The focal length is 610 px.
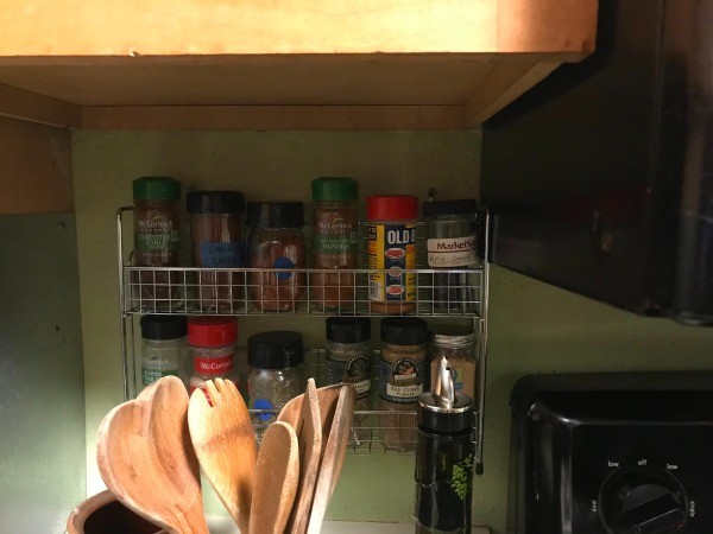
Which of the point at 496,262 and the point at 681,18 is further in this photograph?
the point at 496,262

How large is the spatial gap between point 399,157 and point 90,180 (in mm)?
452

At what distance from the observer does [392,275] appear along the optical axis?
0.77 m

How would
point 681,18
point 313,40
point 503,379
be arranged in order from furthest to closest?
point 503,379, point 313,40, point 681,18

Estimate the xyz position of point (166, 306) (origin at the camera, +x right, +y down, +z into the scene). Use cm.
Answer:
(-25, 5, 81)

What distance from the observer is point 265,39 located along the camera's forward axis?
1.45ft

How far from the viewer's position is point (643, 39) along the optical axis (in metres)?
0.38

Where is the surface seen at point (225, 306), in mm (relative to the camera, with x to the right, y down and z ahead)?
(-175, 53, 809)

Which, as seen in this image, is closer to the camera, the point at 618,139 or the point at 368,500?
the point at 618,139

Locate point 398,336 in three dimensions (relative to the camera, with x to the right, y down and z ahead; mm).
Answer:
(55, 91, 792)

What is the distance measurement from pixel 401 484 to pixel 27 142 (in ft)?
2.35

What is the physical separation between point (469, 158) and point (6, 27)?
59 centimetres

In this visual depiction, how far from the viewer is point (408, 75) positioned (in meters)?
0.65

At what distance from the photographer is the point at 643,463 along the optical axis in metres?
0.70

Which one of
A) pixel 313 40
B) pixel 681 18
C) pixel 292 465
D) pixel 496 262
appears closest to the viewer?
pixel 681 18

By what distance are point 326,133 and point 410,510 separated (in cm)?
59

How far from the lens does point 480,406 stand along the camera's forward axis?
0.80 metres

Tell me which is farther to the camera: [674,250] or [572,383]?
[572,383]

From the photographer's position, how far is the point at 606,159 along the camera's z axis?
0.43 m

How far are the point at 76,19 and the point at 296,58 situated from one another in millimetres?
165

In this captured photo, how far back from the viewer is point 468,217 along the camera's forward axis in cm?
78

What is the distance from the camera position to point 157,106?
854 millimetres

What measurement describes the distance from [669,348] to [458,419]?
396mm
